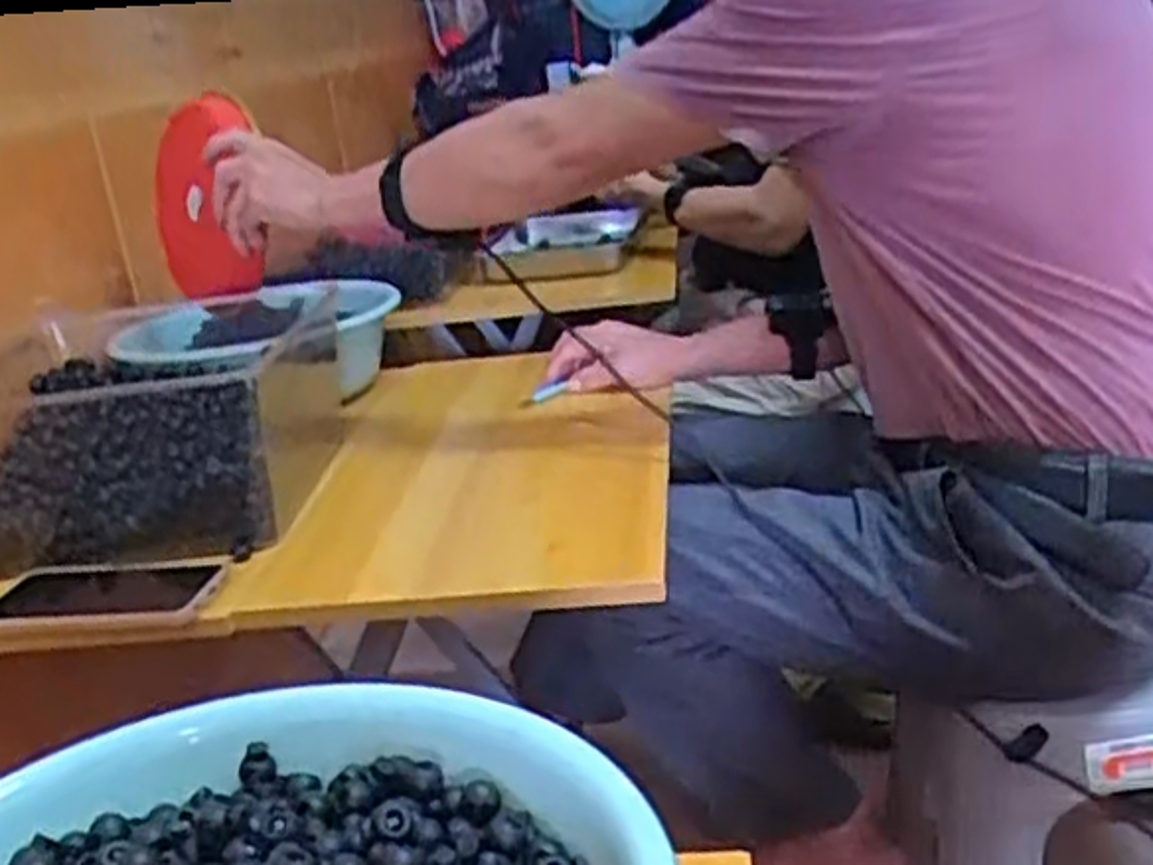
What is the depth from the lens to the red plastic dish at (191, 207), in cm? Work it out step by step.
Opposite edges: (198, 96), (214, 297)
Real span across the line of sight ≈ 18.5 cm
Apparent span = √((214 − 198)² + (297 − 96)²) = 202 px
Focal length ≈ 1190 px
Depth = focal length × real span / apparent span = 1190 × 18.5 / 202 = 109.0 cm
